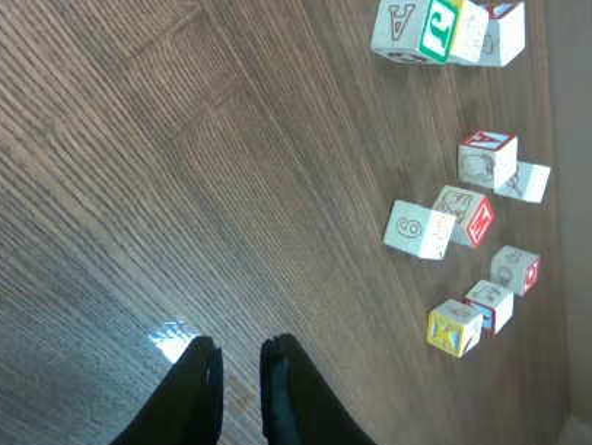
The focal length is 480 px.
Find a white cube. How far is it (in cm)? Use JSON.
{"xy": [419, 226], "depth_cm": 29.2}
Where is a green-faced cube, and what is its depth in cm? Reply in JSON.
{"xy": [416, 16], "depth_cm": 23.8}
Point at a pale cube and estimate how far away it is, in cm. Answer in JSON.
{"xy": [461, 202], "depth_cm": 32.7}
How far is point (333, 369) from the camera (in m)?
0.31
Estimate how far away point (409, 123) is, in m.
0.30
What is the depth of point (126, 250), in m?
0.20
